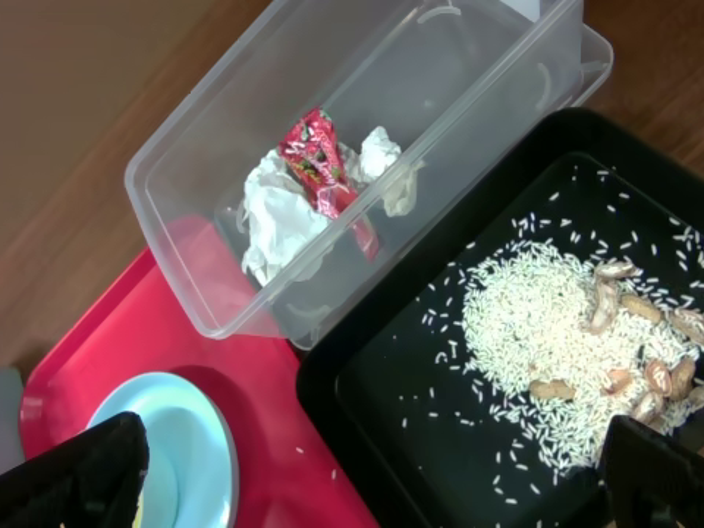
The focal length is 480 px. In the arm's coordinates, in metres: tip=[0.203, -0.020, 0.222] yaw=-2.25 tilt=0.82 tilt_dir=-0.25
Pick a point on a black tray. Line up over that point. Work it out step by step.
Black tray: at (348, 396)
Going straight down, the gripper lands at: (525, 420)
Error right in the picture: about -0.124 m
Error up in the picture: about 0.015 m
Picture right, in the arm's axes = (cos(yaw), sin(yaw)) = (cos(-2.25), sin(-2.25)) = (-0.628, -0.778)
Picture up, in the arm's axes = (-sin(yaw), cos(yaw)) = (0.778, -0.628)
Move = error right * picture right + error up * picture up = -0.124 * (-0.628, -0.778) + 0.015 * (0.778, -0.628) = (0.090, 0.087) m
Target = tip + move = (0.203, -0.020) + (0.090, 0.087) = (0.293, 0.067) m
Distance to move = sqrt(0.090^2 + 0.087^2) = 0.125 m
Already lined up (within 0.02 m)? 0.125 >= 0.02, so no
